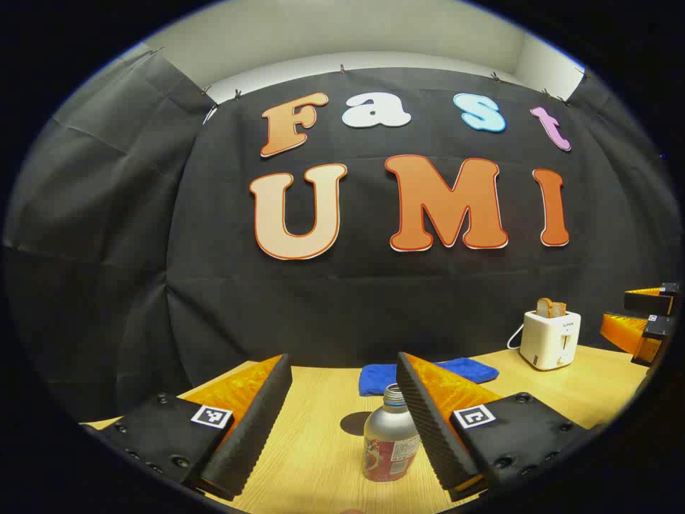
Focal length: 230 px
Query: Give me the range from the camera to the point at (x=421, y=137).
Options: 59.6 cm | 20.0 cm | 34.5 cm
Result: 59.6 cm
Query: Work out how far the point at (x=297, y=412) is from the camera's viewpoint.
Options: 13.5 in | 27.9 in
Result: 13.5 in
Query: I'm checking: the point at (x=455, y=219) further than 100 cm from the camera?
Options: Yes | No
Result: No
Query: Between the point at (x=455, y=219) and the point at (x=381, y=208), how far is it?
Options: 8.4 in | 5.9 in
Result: 8.4 in
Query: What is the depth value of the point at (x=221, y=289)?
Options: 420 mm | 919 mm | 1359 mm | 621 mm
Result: 621 mm
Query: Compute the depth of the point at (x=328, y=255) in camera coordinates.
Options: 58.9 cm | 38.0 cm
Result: 58.9 cm
